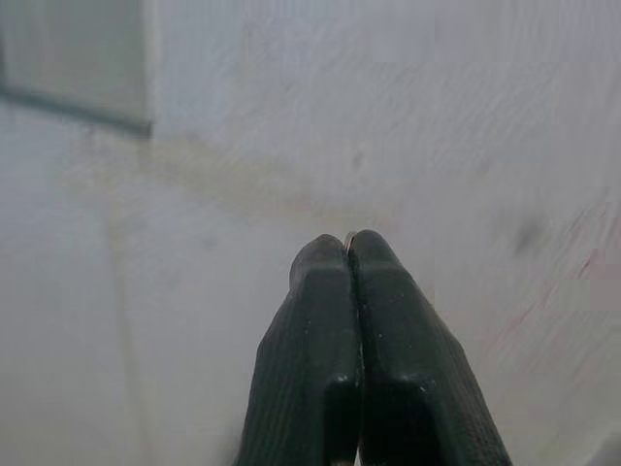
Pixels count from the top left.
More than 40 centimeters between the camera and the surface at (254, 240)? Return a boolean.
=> false
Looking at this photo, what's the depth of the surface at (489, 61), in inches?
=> 6.5 inches
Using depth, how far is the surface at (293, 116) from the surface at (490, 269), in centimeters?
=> 13.0 centimeters
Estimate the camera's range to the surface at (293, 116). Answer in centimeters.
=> 19.9 centimeters
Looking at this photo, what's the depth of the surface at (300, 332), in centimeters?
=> 6.1 centimeters
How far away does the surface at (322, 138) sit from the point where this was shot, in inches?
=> 7.9 inches
